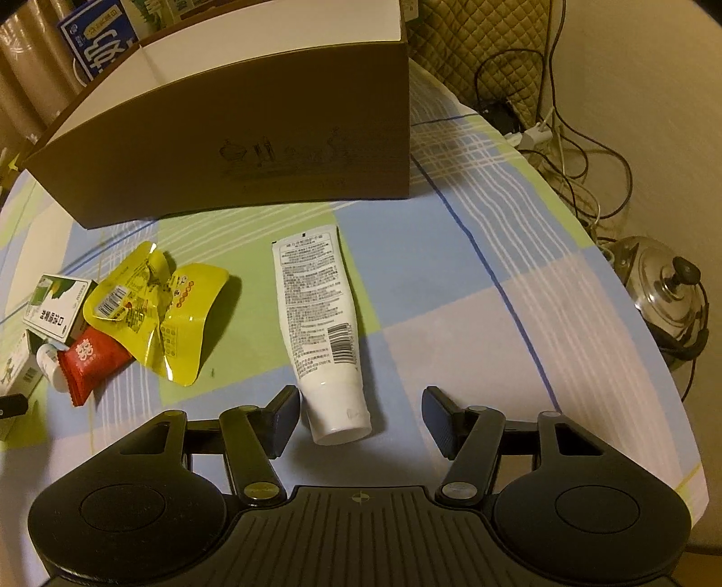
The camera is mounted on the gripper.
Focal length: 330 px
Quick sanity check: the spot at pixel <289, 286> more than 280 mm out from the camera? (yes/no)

no

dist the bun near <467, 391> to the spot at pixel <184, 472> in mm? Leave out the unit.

can't see any bun

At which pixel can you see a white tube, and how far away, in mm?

<322, 334>, 176 mm

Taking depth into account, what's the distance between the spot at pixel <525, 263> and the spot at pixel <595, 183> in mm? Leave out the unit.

650

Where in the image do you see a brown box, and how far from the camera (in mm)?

<234, 149>, 188 mm

